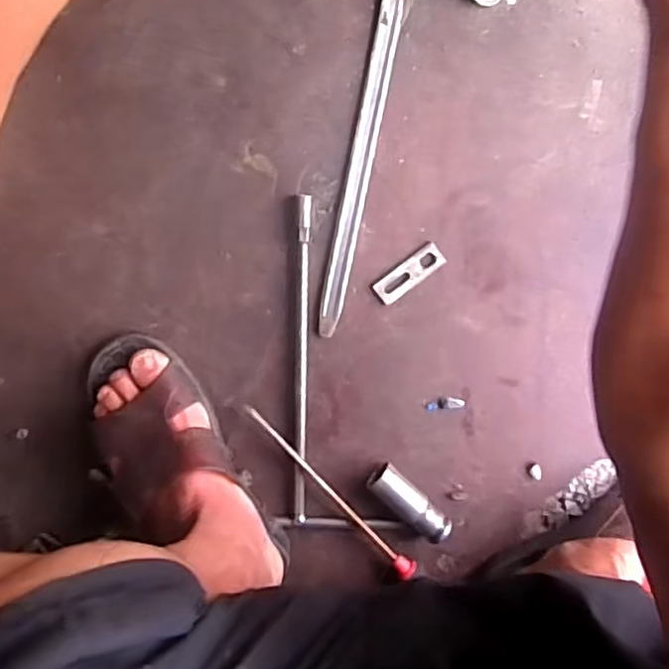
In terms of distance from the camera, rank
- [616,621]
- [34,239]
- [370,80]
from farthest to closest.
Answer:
[34,239], [370,80], [616,621]

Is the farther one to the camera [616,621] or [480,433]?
[480,433]

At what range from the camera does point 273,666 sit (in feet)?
1.045

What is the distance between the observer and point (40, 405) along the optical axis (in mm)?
590

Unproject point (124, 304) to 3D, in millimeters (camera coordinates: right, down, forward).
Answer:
(-172, -27, 557)

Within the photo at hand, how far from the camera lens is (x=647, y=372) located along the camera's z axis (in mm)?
219

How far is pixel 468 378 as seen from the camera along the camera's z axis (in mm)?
550

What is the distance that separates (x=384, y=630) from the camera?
0.384m

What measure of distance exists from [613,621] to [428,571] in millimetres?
269

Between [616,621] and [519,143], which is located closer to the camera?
[616,621]

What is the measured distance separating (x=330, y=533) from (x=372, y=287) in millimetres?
232

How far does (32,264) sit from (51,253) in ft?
0.057

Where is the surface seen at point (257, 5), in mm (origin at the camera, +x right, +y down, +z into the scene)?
(-60, -259, 491)

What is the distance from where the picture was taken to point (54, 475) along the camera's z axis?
1.967 ft

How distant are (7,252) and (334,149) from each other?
27.7cm

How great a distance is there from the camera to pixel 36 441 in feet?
1.962

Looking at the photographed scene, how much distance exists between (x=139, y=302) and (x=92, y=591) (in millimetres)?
341

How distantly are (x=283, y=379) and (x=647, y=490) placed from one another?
1.165 feet

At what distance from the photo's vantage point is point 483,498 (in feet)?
1.860

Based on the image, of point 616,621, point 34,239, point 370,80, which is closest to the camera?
point 616,621

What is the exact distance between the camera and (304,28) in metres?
0.494

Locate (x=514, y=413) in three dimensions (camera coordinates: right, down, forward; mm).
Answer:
(159, 69, 556)

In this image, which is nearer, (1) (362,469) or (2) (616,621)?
(2) (616,621)
